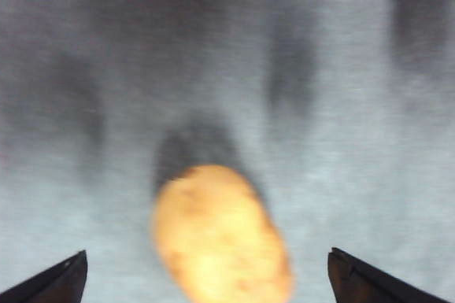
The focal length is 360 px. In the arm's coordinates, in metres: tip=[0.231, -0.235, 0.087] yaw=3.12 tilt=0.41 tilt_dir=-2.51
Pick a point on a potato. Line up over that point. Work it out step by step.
Potato: at (220, 245)
Where the gripper would land: (187, 242)
Gap right in the picture ~ 0.015 m
Gap up in the picture ~ -0.003 m
Picture right, in the arm's axes = (cos(yaw), sin(yaw)) = (cos(3.12), sin(3.12)) = (-1.000, 0.022)
Picture up, in the arm's axes = (-sin(yaw), cos(yaw)) = (-0.022, -1.000)
Move = gap right * picture right + gap up * picture up = 0.015 * (-1.000, 0.022) + (-0.003) * (-0.022, -1.000) = (-0.015, 0.003) m
New position = tip + move = (0.231, -0.235) + (-0.015, 0.003) = (0.216, -0.232) m
Distance to move = sqrt((-0.015)**2 + 0.003**2) = 0.015 m
Lined up before the move (within 0.02 m)? 0.015 < 0.02, so yes
